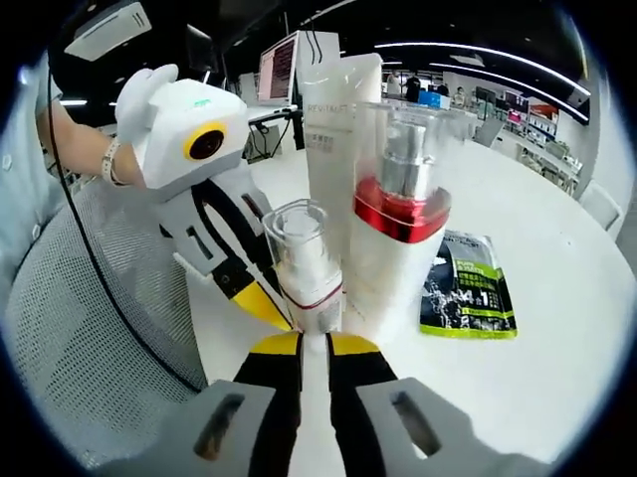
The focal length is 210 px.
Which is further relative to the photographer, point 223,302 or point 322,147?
point 223,302

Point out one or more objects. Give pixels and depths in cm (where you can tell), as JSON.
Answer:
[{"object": "mesh chair", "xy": [100, 328]}, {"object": "tall white tube", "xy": [333, 109], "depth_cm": 8.9}, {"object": "green-black sachet", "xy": [468, 283], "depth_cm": 17.6}, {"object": "red collar", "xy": [401, 203], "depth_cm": 7.2}, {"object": "round white table", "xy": [557, 258]}]

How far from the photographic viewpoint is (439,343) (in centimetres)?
14.0

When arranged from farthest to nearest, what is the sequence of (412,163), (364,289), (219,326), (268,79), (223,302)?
(268,79) > (223,302) > (219,326) > (364,289) > (412,163)

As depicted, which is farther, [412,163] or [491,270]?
[491,270]

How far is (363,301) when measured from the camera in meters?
0.111

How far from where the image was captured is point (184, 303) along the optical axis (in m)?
0.203

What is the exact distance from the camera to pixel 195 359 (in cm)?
15.3

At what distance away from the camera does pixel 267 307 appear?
135mm

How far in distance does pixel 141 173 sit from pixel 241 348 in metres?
0.155

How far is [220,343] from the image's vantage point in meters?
0.159

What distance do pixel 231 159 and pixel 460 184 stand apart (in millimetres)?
433

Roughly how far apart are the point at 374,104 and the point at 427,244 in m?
0.061

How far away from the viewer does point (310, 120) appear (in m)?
0.107

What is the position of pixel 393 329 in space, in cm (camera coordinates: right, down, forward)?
(5.5, 6.5, 13.1)

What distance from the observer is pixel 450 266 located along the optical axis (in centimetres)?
19.8

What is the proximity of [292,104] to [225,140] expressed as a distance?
500 mm

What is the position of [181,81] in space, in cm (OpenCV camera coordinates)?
(-8.2, -9.5, 8.0)
